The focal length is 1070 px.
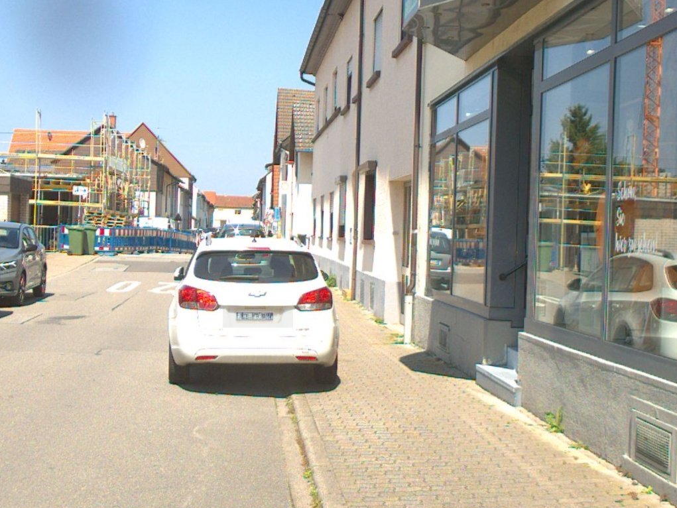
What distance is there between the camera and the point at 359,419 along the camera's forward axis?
913cm

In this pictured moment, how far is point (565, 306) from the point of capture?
9.62 metres

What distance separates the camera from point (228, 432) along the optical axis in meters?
8.65

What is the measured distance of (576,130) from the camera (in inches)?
379

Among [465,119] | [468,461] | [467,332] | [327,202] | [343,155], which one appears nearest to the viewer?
[468,461]

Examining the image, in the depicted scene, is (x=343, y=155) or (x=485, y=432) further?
(x=343, y=155)

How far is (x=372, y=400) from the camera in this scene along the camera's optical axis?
10301 mm

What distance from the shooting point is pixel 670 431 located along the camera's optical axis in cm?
645

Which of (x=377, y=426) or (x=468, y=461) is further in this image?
(x=377, y=426)

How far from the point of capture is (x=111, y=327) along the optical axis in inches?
653

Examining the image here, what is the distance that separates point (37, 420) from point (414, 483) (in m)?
3.43

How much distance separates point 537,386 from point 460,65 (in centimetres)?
494

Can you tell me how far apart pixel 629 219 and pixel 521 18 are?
3192 mm

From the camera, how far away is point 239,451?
7974 mm

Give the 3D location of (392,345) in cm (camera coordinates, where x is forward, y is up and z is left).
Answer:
(1549, -125, -76)

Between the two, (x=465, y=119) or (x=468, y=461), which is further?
(x=465, y=119)

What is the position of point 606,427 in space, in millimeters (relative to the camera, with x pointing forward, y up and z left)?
(7602, -1147, -1854)

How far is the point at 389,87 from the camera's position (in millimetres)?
19443

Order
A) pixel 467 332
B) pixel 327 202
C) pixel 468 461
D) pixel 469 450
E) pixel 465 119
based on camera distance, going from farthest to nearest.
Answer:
pixel 327 202
pixel 465 119
pixel 467 332
pixel 469 450
pixel 468 461

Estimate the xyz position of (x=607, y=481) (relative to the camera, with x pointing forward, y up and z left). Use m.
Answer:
(6.84, -1.35, -1.67)

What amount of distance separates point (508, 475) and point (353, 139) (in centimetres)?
1862

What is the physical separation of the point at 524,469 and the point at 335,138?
2404cm

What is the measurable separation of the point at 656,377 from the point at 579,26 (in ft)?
12.1
